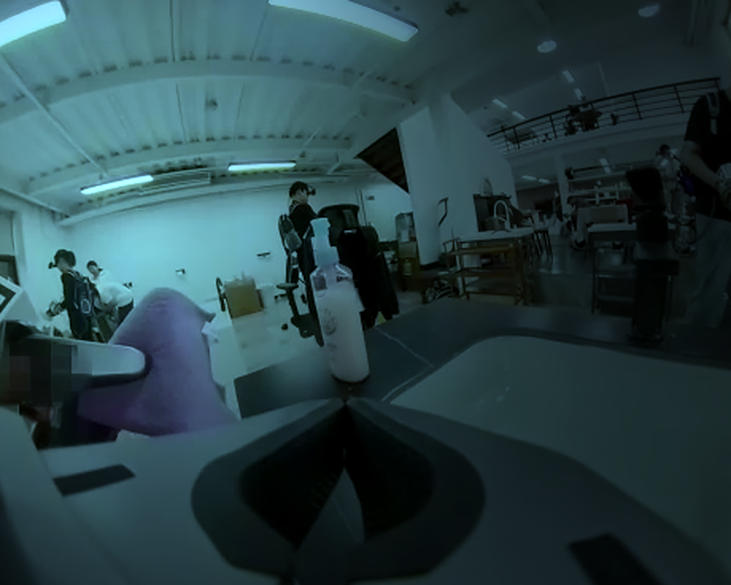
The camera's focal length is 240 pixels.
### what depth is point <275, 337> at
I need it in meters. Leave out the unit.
2.70

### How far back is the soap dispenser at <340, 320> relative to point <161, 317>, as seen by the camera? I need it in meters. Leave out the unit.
0.10

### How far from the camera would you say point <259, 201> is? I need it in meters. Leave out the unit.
4.14

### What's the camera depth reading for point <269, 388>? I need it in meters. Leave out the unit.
0.30

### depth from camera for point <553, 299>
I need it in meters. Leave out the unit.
2.17

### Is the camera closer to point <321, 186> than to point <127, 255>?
No.

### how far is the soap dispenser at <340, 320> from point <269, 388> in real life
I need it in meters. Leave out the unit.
0.14

